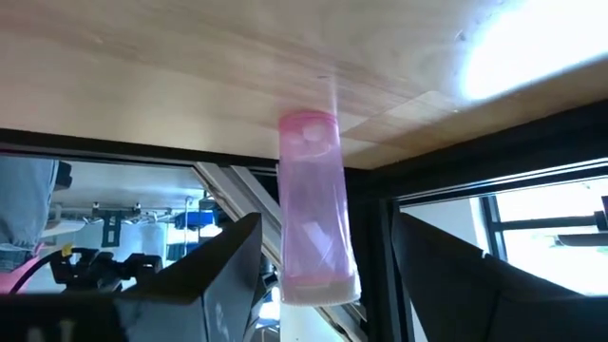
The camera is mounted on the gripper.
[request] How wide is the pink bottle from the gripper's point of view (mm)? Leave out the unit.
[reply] 21
